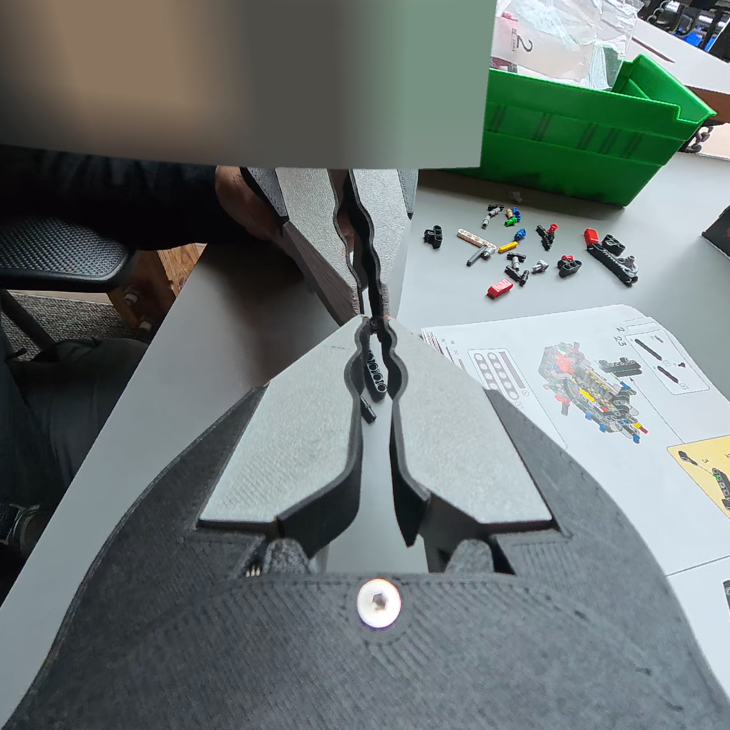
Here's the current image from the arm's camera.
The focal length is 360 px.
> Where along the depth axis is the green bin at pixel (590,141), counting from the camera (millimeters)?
351 millimeters
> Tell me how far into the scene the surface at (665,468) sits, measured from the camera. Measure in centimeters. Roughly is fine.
21 centimeters
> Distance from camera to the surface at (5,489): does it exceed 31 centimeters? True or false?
false
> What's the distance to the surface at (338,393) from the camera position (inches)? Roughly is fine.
4 inches
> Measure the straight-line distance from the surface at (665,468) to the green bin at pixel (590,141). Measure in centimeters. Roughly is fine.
32 centimeters
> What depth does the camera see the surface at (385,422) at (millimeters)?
213 millimeters
